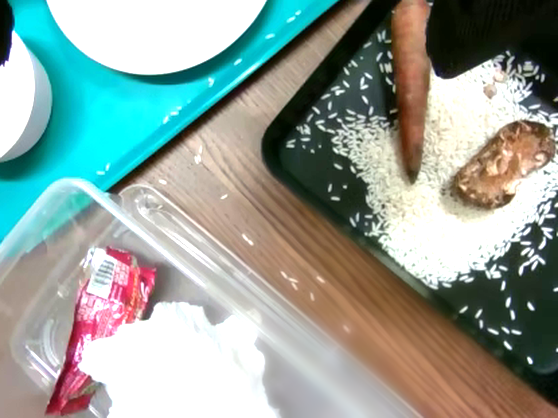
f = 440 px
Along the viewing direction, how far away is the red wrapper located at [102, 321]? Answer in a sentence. I'd say 31.5 cm.
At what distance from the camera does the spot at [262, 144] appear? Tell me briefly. Roughly 32.8 cm from the viewpoint.
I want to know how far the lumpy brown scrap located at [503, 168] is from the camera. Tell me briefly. Around 30.3 cm.
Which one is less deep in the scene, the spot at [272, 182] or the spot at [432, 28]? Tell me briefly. Going with the spot at [432, 28].
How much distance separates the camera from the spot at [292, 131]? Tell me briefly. Around 33.2 cm.
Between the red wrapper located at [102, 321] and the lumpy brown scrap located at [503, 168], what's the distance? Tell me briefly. About 29.8 cm, straight-line.
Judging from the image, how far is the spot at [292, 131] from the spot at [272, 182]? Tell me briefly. Close to 4.1 cm.
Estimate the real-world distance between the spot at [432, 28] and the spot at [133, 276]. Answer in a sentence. They're about 27.6 cm apart.
